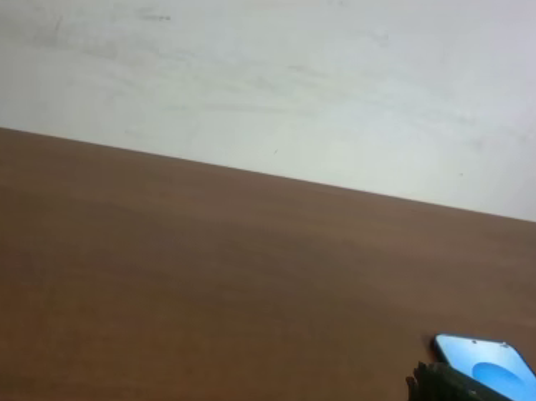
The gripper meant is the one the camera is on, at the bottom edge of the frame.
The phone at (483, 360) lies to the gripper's right.
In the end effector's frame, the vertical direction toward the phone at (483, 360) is down.
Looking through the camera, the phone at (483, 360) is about 38.0 centimetres away.
